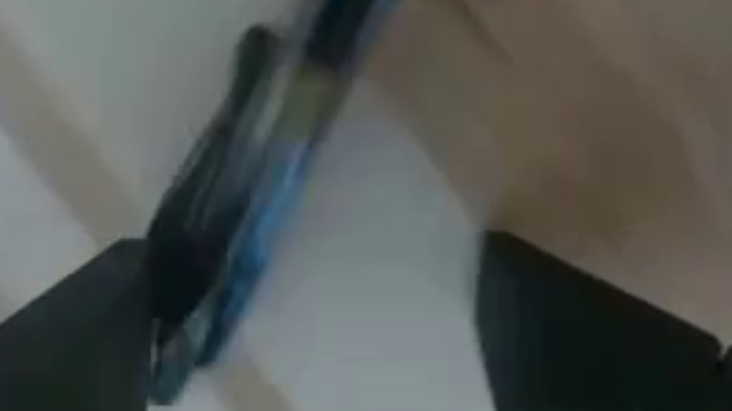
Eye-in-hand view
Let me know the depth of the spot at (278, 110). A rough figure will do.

The spot at (278, 110) appears at a camera distance of 10 centimetres.

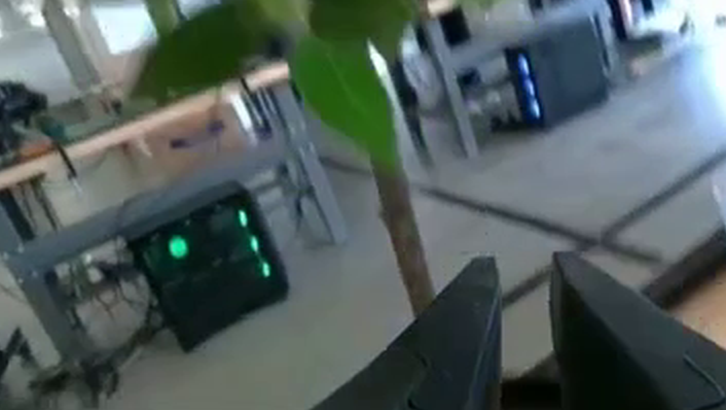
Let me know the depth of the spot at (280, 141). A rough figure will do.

The spot at (280, 141) appears at a camera distance of 298 centimetres.

